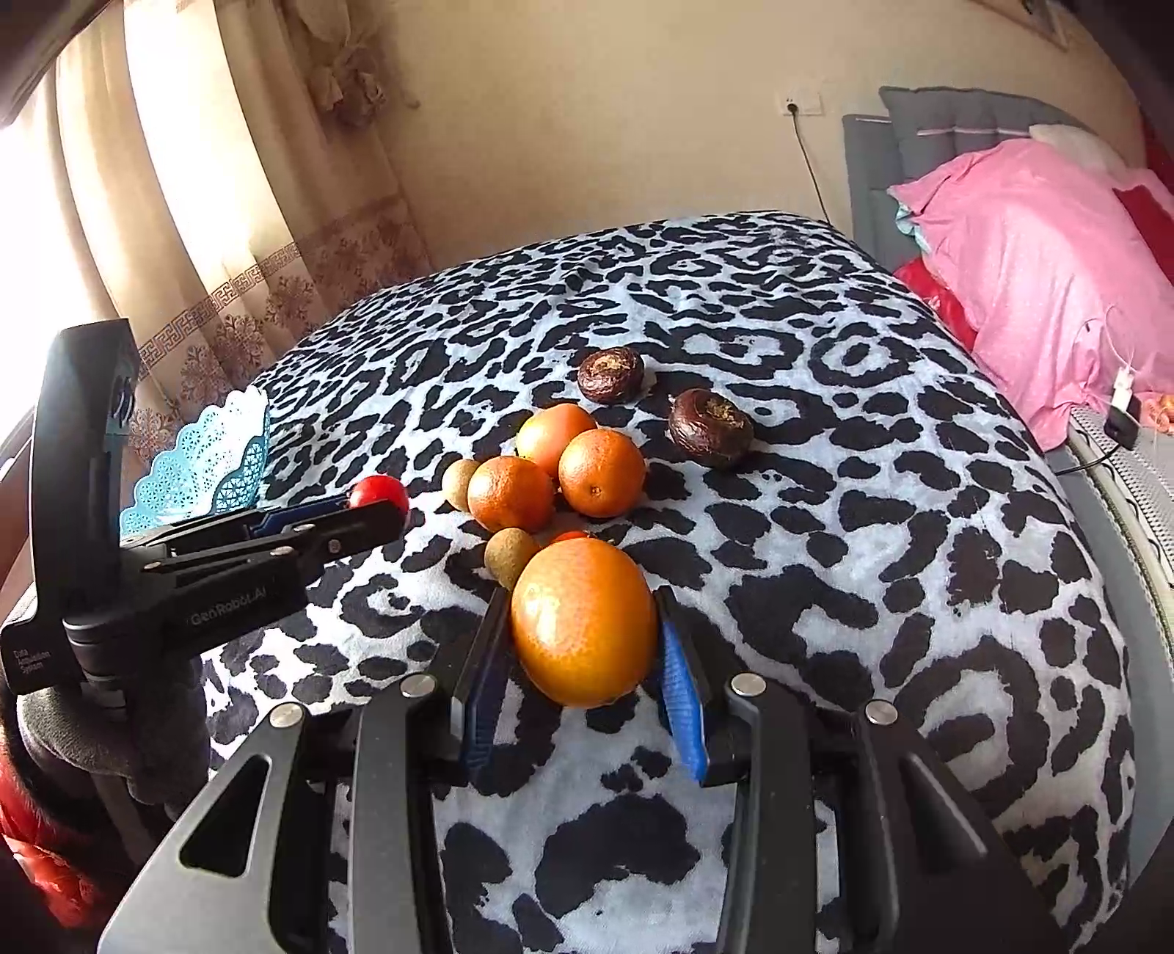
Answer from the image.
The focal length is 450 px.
To reach the dark wrinkled fruit seen at column 706, row 425, which way would the small tan fruit seen at column 511, row 548 need to slide across the image, right or left?

Right

Based on the image, is the dark wrinkled fruit seen at column 706, row 425 less than 1 inch across? (Y/N)

N

Does the width of the orange seen at column 580, row 607 exceed 0.6 inches? (Y/N)

Y

What displacement of the small tan fruit seen at column 511, row 548, in camera-frame left/right, up/down and forward/back, would make it coincide with the orange seen at column 580, row 607?

1.2 inches right, 0.0 inches down, 3.5 inches back

does moving the orange seen at column 580, row 607 to the dark wrinkled fruit seen at column 706, row 425 mean bringing it closer to the camera or farther from the camera?

Farther

